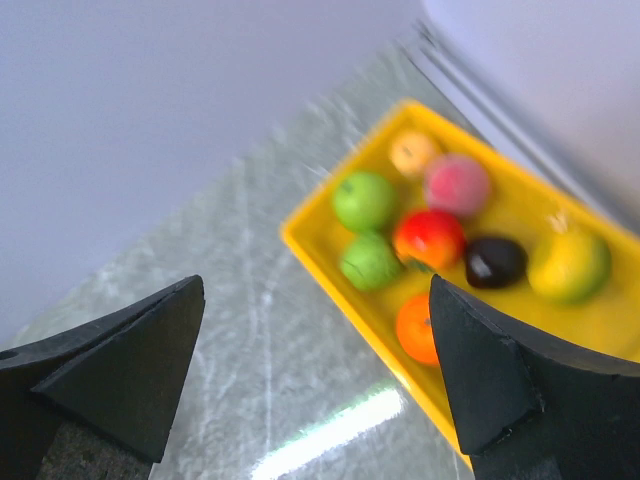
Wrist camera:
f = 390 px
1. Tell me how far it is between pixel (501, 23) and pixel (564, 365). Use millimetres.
It's about 463 millimetres.
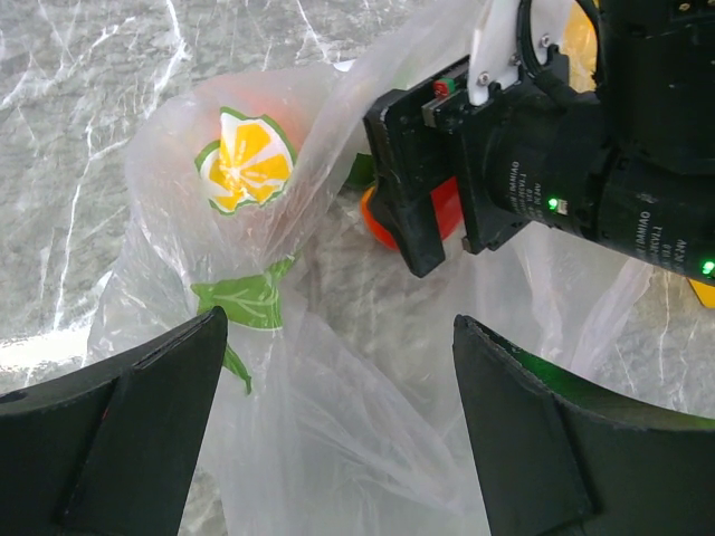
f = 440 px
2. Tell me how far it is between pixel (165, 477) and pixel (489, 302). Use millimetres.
It's about 310 millimetres.
